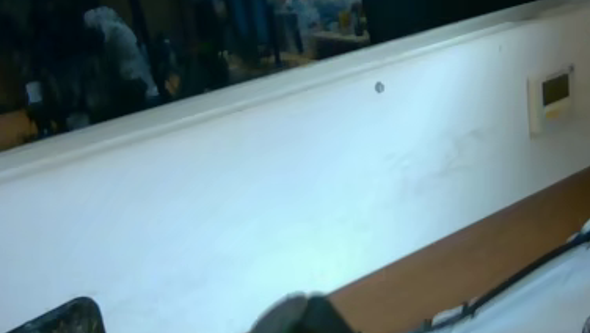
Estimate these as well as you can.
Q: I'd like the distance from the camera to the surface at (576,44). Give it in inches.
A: The depth is 39.2 inches.
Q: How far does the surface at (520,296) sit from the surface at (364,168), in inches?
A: Just about 22.0 inches.
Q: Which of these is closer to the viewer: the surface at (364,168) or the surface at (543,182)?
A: That would be the surface at (364,168).
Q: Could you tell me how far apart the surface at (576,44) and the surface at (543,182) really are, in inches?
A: Just about 11.9 inches.
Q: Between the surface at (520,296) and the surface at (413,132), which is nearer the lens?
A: The surface at (520,296).
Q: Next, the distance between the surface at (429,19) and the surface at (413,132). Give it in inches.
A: Around 8.3 inches.
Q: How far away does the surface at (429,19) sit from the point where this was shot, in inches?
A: 35.5 inches, roughly.
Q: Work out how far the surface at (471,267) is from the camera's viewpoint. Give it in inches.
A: Estimated at 34.6 inches.
